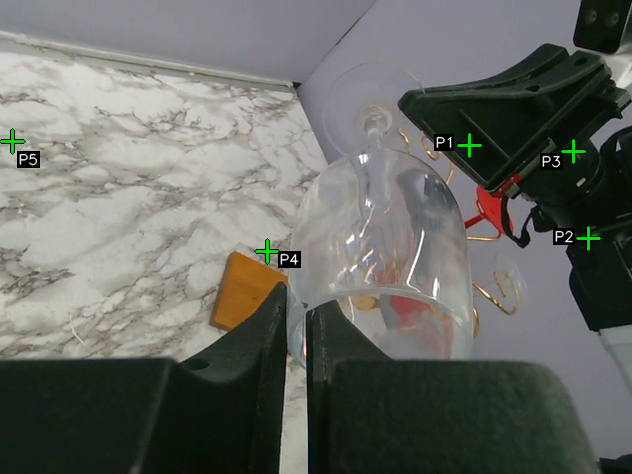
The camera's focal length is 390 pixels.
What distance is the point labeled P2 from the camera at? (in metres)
About 0.305m.
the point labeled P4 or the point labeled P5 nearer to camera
The point labeled P5.
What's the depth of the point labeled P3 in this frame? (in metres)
About 0.255m.
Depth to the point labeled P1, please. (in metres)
About 0.254m.
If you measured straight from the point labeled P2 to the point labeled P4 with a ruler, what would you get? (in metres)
About 0.477m.
